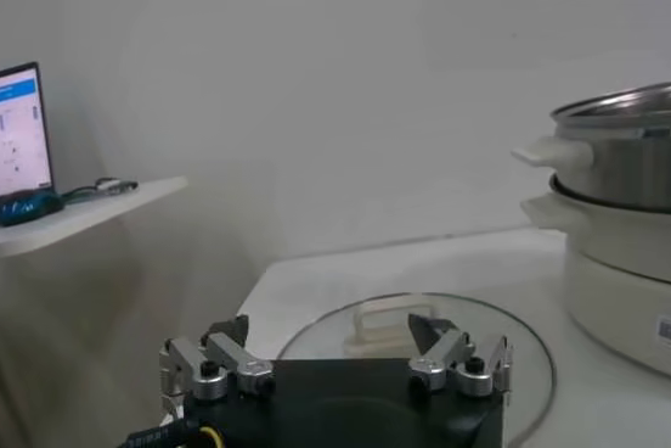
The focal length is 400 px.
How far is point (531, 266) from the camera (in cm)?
56.9
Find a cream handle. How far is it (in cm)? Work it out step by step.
Location: (557, 152)
Opposite edges: (521, 148), (593, 159)
Apparent size = sqrt((593 - 521)^2 + (159 - 148)^2) = 73 px
Physical size: about 6.7 cm
Distance from the camera = focal length * physical size / apparent size = 400 * 6.7 / 73 = 36.7 cm
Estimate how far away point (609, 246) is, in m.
0.34
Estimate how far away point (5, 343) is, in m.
1.00
